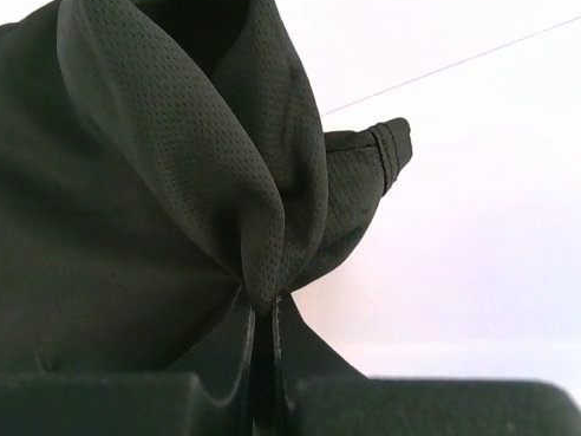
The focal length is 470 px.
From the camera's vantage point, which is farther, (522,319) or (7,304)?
(522,319)

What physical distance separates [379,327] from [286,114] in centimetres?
34.9

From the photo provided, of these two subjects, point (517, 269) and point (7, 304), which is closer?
point (7, 304)

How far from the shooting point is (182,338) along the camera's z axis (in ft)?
0.488

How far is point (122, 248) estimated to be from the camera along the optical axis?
6.16 inches

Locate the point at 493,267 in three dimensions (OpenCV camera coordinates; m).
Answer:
(0.164, 0.040, 0.381)

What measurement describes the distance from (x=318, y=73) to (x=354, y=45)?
4.7cm

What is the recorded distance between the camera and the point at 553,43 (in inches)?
15.08

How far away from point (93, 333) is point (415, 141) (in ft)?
1.168

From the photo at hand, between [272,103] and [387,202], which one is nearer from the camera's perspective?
[272,103]

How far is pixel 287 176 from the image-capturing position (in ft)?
0.395

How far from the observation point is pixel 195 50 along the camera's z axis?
0.120 meters

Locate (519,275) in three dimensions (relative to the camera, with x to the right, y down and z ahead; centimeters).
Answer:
(17.9, 4.6, 36.8)

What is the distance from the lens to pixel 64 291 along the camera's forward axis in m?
0.163

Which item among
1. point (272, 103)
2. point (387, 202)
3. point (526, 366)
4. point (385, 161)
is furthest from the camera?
point (387, 202)

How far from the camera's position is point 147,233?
15.3cm

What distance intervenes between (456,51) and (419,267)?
0.623 feet

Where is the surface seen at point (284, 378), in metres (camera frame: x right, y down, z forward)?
(-0.001, 0.026, 0.074)

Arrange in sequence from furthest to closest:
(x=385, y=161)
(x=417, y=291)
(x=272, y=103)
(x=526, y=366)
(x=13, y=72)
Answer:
(x=417, y=291), (x=526, y=366), (x=13, y=72), (x=385, y=161), (x=272, y=103)

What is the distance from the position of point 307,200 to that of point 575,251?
309mm

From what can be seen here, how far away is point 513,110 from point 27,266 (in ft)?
1.234

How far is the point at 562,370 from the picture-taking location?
340 millimetres

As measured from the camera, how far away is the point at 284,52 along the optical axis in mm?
112
